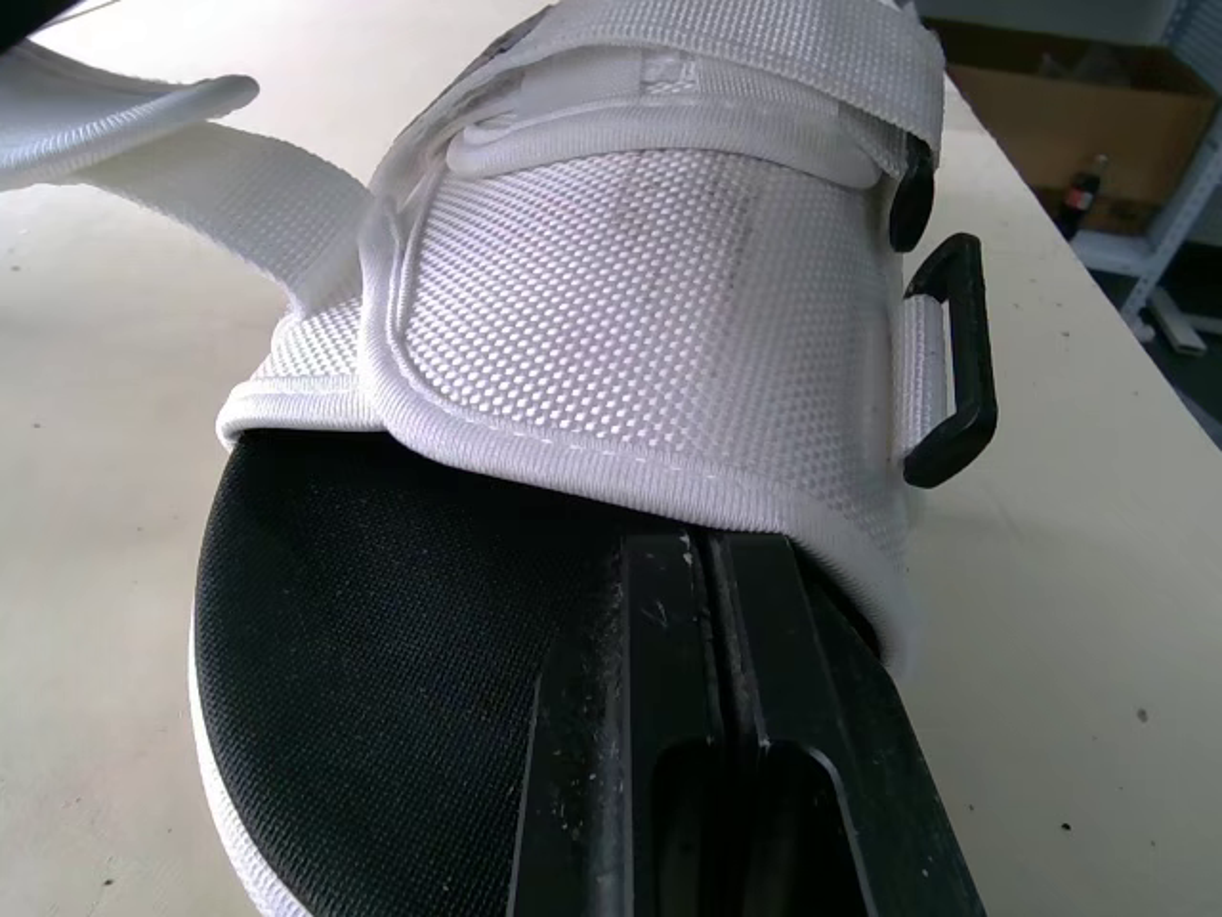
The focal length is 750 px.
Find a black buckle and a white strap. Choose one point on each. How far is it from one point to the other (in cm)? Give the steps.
Black buckle: pixel (913, 195), depth ≈ 12.1 cm
White strap: pixel (134, 138), depth ≈ 9.8 cm
Difference in the image plane ≈ 11.2 cm
Depth difference = 12.1 − 9.8 = 2.3 cm
Straight-line distance = √(difference in the image plane² + depth difference²) = √(11.2² + 2.3²) = 11.4 cm
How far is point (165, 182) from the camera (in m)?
0.106
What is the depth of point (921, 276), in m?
0.123
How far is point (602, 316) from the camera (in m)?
0.095
